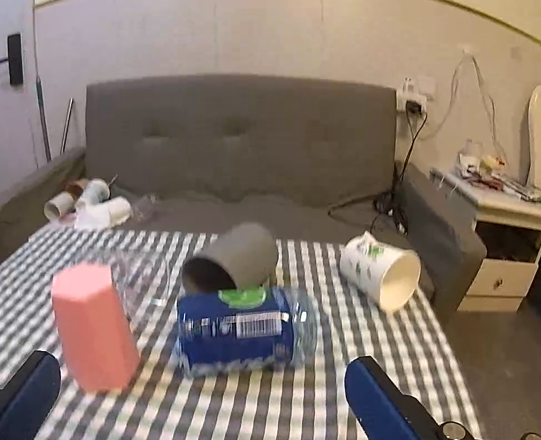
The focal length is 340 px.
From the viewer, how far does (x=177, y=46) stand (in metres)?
1.148

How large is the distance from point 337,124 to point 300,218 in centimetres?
36.4

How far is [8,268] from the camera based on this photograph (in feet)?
1.223

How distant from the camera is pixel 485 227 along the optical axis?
104.1cm

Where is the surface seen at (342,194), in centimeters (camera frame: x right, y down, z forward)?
(26.0, -9.4, 120.4)

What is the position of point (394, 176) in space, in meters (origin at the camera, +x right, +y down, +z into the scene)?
(0.459, -0.163, 1.196)

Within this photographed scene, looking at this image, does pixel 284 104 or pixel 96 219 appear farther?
pixel 284 104

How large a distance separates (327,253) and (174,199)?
32.27 inches

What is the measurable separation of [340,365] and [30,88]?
5.224 ft

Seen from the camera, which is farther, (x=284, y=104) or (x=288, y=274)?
(x=284, y=104)

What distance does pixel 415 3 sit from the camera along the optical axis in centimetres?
106.6

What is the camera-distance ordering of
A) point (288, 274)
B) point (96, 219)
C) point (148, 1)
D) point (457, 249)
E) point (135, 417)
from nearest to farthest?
point (135, 417) < point (288, 274) < point (457, 249) < point (96, 219) < point (148, 1)

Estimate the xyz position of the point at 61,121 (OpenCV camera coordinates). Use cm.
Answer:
(-87.3, -45.3, 124.1)

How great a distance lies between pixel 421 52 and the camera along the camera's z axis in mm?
1145

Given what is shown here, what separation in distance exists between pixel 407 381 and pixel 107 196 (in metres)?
1.120

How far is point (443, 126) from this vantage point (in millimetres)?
1256

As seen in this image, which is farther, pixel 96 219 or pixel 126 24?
pixel 126 24

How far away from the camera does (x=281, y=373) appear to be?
0.278 metres

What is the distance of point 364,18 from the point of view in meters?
1.105

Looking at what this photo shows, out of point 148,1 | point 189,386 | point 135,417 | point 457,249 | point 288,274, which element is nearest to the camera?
point 135,417

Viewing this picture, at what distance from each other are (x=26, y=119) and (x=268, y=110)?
1088 mm

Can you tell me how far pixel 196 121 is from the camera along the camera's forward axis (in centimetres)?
115.6

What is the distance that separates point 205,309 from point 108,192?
1.017 meters
